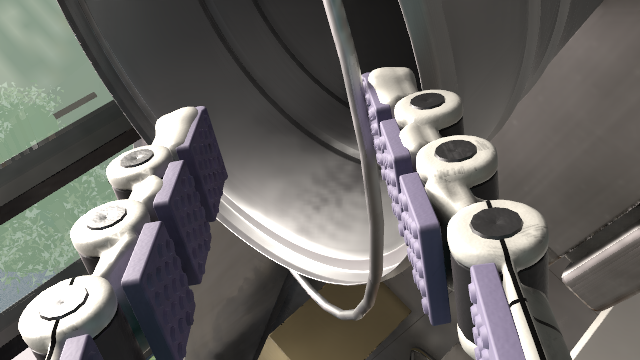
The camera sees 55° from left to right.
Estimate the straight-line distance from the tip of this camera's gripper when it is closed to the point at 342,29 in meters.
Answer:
0.033

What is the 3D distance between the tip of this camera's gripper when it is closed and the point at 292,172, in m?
0.233

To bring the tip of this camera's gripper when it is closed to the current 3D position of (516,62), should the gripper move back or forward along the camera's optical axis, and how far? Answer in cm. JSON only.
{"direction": "forward", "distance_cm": 8.4}

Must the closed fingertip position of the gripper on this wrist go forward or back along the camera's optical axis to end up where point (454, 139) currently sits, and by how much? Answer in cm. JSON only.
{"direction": "back", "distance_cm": 3.2}

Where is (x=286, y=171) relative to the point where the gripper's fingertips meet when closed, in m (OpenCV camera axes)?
(-0.014, 0.000, 0.234)

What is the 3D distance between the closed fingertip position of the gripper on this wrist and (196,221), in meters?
0.028

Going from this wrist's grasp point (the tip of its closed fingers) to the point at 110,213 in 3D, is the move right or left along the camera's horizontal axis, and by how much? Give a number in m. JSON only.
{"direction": "left", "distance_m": 0.034}

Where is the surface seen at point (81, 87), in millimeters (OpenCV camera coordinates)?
(-14952, -5799, 38352)

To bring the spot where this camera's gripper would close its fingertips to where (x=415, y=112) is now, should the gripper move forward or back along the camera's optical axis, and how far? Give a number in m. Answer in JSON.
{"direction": "back", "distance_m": 0.018}

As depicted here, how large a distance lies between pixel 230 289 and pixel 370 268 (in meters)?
2.483

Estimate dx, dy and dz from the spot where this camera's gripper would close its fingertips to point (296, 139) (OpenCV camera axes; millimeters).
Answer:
(-8, -21, 247)

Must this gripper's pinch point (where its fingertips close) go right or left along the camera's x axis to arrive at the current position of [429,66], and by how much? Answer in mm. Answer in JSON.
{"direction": "right", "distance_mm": 37}

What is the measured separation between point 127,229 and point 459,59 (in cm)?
11.9

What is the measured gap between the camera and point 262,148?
395 mm

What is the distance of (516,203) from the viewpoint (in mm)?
96

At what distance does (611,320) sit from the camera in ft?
3.735

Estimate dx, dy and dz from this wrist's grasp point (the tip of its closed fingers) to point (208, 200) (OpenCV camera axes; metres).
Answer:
(-0.020, 0.010, 0.000)

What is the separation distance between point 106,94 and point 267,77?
3738.7 centimetres

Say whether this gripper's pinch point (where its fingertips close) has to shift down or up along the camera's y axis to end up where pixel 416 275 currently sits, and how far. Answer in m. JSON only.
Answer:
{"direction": "down", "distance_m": 0.022}

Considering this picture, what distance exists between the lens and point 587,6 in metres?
0.290
